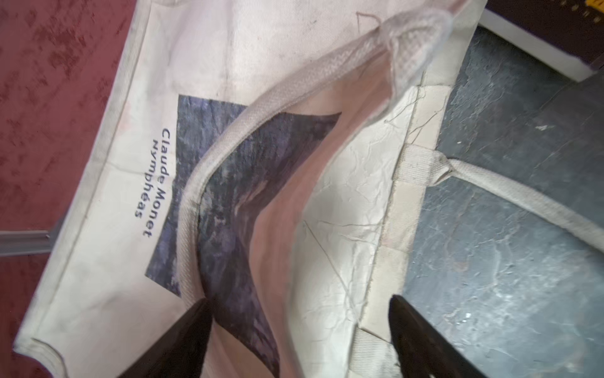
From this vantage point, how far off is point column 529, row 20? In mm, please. 165 mm
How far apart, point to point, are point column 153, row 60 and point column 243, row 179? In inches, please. 5.2 in
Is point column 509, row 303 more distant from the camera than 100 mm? Yes
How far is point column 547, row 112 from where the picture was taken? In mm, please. 190 mm
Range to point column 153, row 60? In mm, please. 183 mm
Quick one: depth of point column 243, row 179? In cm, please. 15.8 cm
